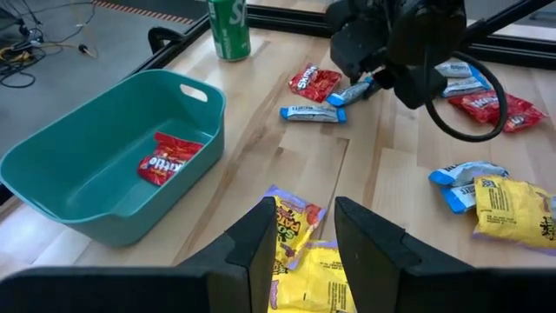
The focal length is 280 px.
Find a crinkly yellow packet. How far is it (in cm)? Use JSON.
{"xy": [300, 216], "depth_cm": 29.1}
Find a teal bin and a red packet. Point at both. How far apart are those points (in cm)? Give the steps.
Teal bin: pixel (68, 170), depth ≈ 32.1 cm
Red packet: pixel (176, 150), depth ≈ 34.9 cm
Offset across the image ≈ 11.8 cm
Depth offset = 34.9 - 32.1 = 2.8 cm
Total distance = √(offset across the image² + depth offset²) = √(11.8² + 2.8²) = 12.1 cm
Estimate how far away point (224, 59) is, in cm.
52.2
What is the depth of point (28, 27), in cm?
262.4
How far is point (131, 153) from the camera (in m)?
0.37
